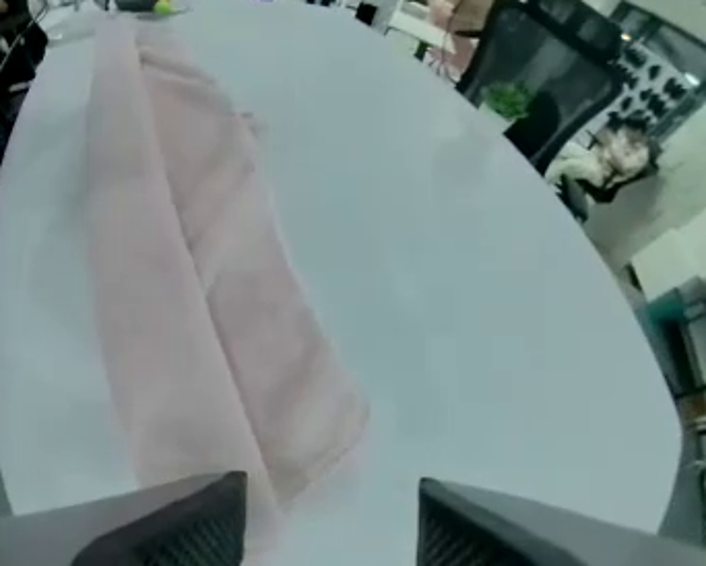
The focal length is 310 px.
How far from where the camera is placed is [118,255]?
0.19 m

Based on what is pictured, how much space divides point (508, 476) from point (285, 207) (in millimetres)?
275

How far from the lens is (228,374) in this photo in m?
0.17

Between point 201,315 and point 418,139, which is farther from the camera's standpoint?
point 418,139

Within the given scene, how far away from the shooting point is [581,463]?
219mm

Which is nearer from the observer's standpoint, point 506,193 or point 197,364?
point 197,364

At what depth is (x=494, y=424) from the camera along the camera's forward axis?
0.694 feet

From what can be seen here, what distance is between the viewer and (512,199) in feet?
1.31

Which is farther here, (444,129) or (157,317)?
(444,129)

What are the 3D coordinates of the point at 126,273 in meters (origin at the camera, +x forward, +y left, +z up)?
(0.182, 0.152, 0.011)

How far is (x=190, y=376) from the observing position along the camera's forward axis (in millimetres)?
161

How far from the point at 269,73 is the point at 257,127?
0.15 metres

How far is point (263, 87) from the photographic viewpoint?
36.0 centimetres

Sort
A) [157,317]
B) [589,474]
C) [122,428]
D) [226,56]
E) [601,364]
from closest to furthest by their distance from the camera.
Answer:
[122,428] → [157,317] → [589,474] → [601,364] → [226,56]

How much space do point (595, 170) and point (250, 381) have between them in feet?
11.04

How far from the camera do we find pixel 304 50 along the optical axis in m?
0.47

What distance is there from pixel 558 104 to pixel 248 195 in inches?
47.05

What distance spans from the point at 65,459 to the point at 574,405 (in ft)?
1.30

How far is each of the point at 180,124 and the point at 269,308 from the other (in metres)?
0.22

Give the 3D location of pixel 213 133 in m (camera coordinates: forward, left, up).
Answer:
(0.274, 0.130, 0.147)

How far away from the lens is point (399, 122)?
0.41 metres

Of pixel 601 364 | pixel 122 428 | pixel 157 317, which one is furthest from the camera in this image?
pixel 601 364

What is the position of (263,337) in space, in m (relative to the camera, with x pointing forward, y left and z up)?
(0.192, 0.058, -0.035)
